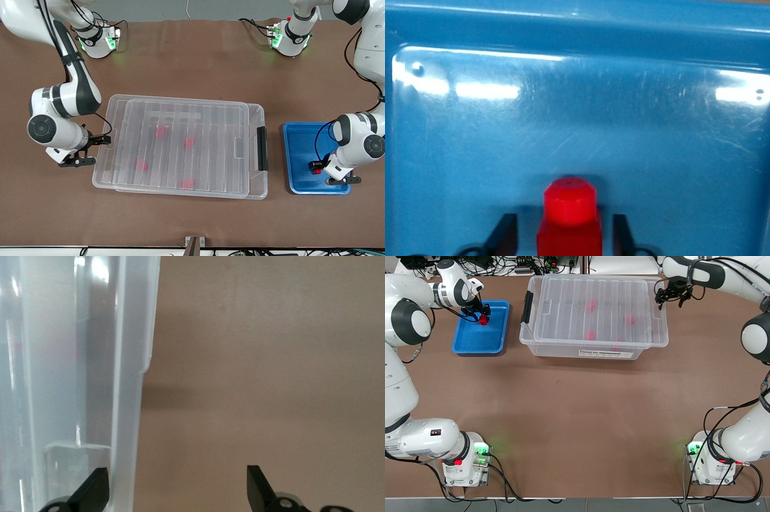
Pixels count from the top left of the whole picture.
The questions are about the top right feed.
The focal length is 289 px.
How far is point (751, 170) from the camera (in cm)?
16.1
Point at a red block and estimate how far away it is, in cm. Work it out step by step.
Location: (569, 254)
Edge pixels: (536, 240), (602, 240)
Apparent size = 602 - 536 = 66 px
Actual size ~ 3.1 cm
Depth = focal length * actual size / apparent size = 289 * 3.1 / 66 = 13.6 cm
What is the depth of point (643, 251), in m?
0.116
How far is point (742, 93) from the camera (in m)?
0.155
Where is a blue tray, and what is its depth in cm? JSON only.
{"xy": [565, 113], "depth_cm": 15.7}
